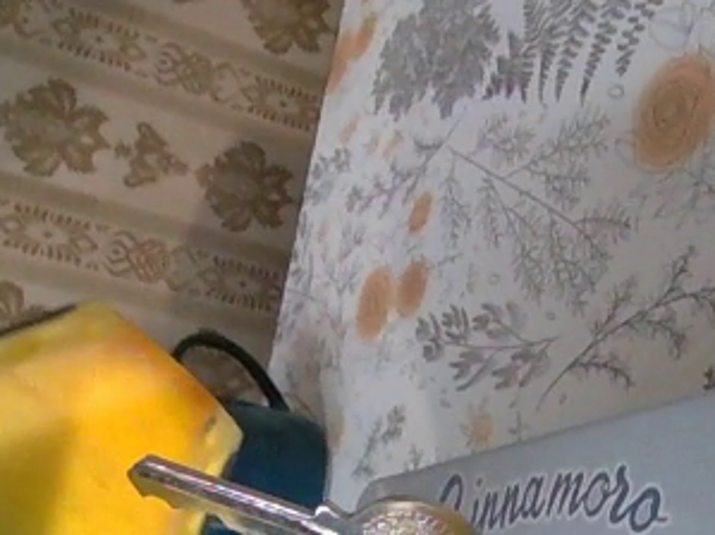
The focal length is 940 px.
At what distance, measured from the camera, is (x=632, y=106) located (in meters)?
0.323

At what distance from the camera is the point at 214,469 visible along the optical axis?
0.129m

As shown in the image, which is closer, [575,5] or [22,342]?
[22,342]

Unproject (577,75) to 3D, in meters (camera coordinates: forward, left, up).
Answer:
(0.360, -0.086, 0.075)

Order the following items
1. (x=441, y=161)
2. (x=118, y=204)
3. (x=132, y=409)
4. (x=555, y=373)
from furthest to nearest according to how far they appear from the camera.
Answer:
(x=118, y=204) > (x=441, y=161) > (x=555, y=373) > (x=132, y=409)

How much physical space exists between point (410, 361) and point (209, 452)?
0.303 metres

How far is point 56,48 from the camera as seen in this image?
66.1 centimetres

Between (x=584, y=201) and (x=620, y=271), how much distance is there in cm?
3.9

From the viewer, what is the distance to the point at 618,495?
0.168 meters

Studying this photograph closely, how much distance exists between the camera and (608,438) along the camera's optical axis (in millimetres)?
175

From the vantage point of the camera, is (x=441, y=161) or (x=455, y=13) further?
(x=455, y=13)

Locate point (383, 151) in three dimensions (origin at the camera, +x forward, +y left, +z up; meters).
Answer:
(0.524, -0.016, 0.064)

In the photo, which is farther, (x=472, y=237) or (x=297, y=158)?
(x=297, y=158)

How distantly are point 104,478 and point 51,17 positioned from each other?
592 millimetres

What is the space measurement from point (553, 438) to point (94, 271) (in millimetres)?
512

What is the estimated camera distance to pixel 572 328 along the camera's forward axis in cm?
32.1

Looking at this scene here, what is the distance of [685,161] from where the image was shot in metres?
0.290

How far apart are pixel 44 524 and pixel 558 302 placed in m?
0.229

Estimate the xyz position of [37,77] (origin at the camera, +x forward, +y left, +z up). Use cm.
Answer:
(65.4, 21.3, 12.7)

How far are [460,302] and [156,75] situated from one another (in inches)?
14.72

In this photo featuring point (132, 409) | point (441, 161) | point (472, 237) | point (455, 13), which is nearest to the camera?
point (132, 409)

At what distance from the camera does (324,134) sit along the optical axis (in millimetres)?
624

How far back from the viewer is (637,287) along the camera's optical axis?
29.5 cm
